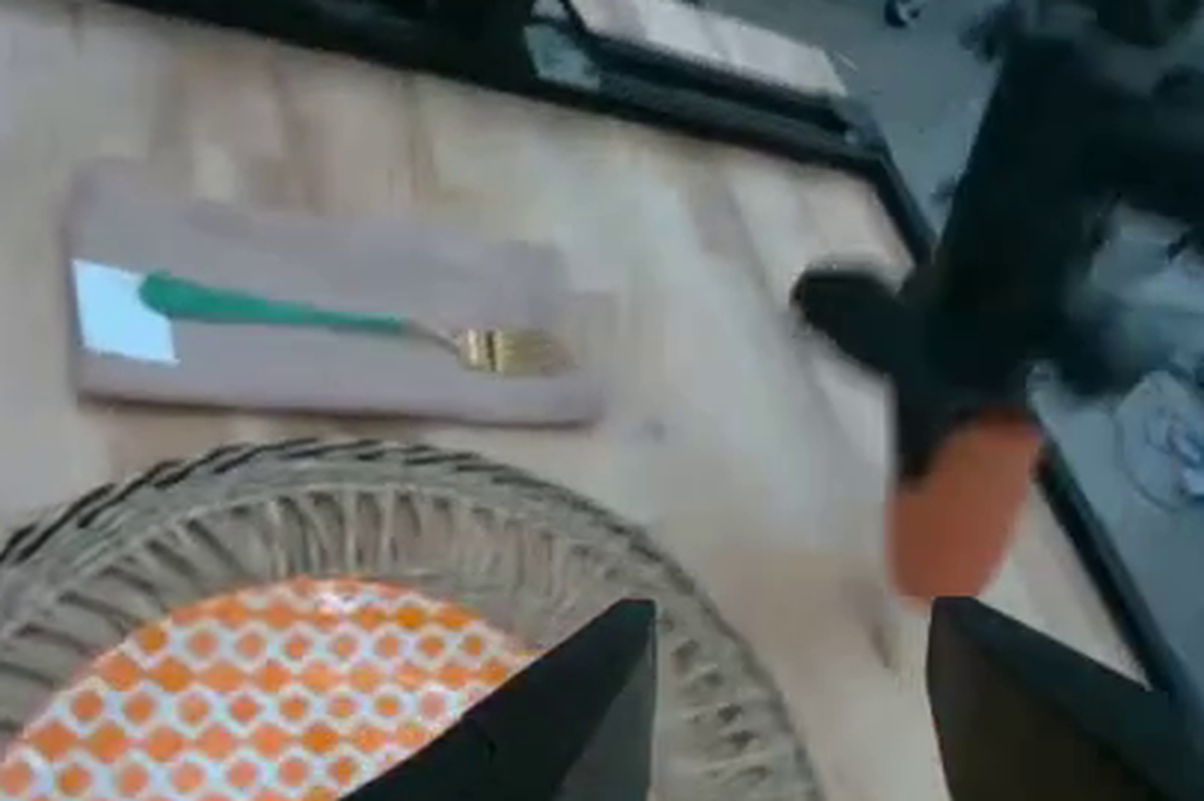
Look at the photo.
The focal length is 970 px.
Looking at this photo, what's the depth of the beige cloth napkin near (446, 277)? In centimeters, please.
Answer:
About 51.0 cm.
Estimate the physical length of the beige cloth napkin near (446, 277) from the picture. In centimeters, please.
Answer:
About 26.5 cm.
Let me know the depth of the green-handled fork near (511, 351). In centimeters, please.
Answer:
About 50.7 cm.
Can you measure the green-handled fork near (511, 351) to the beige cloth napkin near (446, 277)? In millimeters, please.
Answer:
About 53 mm.
